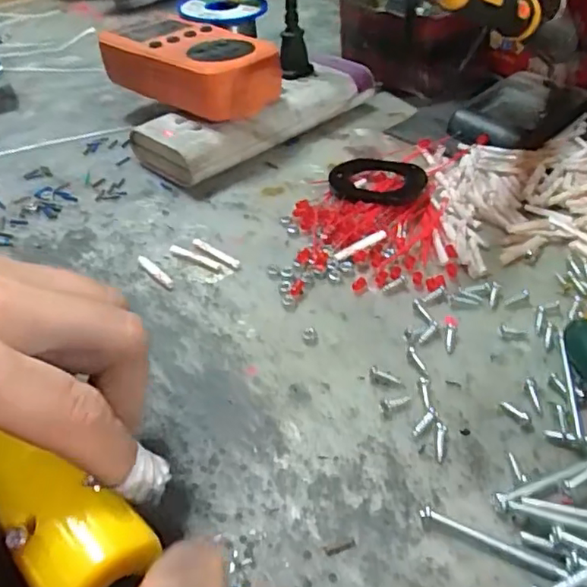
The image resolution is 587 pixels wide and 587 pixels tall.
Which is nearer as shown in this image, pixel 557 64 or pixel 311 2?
pixel 557 64

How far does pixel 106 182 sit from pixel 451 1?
0.226 metres

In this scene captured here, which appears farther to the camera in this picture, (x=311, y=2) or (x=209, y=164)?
(x=311, y=2)

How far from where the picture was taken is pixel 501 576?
184mm

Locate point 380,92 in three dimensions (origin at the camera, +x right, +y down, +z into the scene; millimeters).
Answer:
(69, -160, 448)

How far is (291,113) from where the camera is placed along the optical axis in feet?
1.213

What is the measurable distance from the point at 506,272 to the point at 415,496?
137mm

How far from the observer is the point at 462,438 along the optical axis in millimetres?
222

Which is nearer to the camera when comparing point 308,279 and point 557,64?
point 308,279

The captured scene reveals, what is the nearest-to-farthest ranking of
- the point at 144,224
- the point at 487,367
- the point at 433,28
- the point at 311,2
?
the point at 487,367 < the point at 144,224 < the point at 433,28 < the point at 311,2

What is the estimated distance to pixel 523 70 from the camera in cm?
43.4

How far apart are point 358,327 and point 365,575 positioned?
0.356ft

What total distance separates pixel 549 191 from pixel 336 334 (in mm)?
170

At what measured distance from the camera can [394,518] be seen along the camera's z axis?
20.0 cm

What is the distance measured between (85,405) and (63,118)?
12.89 inches

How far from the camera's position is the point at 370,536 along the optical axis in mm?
195

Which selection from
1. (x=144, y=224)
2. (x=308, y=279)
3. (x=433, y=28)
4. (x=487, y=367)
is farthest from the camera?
(x=433, y=28)

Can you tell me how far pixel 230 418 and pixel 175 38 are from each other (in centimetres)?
26.4

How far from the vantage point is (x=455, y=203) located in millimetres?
328

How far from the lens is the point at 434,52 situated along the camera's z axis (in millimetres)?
413

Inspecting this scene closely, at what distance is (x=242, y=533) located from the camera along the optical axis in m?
0.199

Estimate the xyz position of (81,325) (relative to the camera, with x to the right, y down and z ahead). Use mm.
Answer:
(-62, 9, 173)

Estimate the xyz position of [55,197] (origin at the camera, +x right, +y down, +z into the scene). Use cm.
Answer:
(-14.3, -5.8, 35.1)
